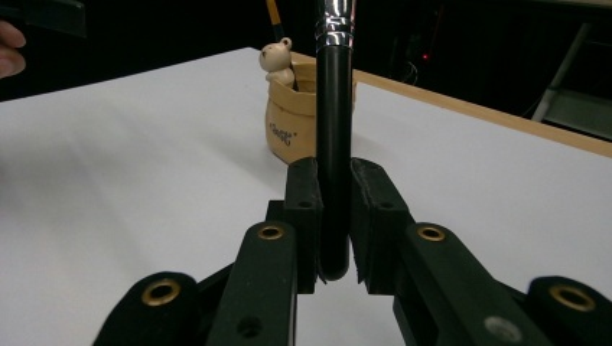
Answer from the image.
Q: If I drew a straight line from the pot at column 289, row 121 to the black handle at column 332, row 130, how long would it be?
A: 180 millimeters
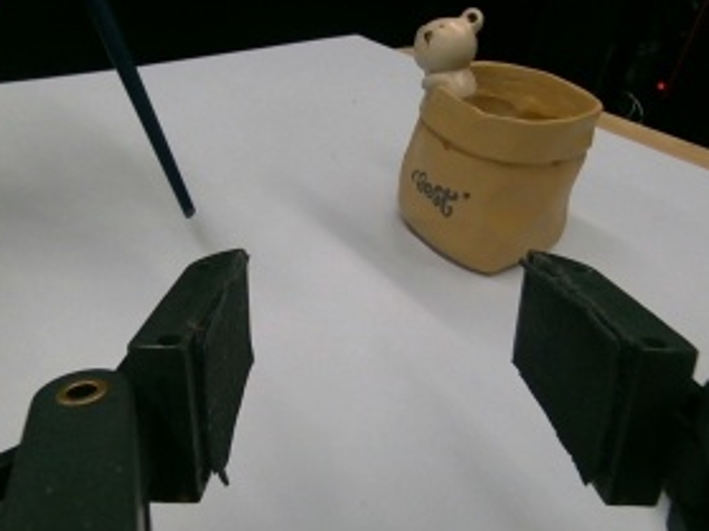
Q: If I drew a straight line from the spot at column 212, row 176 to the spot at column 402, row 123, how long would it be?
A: 157 millimeters
